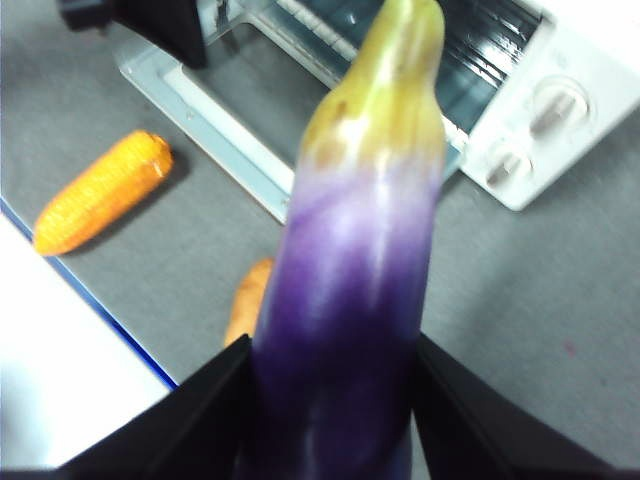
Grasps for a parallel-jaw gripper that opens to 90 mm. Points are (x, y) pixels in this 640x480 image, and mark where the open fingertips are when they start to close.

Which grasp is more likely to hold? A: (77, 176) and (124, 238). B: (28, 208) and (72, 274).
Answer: A

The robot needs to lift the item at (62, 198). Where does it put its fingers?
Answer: [[91, 158], [167, 211]]

